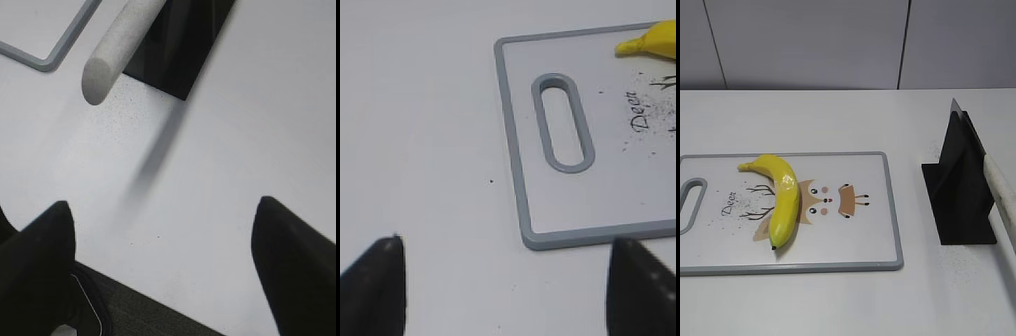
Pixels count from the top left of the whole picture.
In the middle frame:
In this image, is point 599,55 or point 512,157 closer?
point 512,157

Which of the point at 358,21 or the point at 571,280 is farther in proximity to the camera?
the point at 358,21

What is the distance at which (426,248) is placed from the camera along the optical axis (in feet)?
1.264

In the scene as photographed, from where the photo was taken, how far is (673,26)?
476mm

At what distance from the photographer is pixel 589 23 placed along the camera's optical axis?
1.744 ft

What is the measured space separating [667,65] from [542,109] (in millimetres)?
127

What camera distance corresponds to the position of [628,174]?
41.4cm

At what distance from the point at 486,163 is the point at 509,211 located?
4.9 centimetres

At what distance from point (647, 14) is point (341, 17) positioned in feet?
1.045

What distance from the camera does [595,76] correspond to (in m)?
0.479

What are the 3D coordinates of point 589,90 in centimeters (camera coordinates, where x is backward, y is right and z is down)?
(-46.8, 7.3, -6.9)

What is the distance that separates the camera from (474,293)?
36.5 cm

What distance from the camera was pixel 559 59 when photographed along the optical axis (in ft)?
1.622

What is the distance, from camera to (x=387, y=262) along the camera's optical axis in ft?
0.340

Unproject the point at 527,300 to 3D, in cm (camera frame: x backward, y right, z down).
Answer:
(-36.1, 1.3, 8.9)

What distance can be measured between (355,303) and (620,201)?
12.98 inches
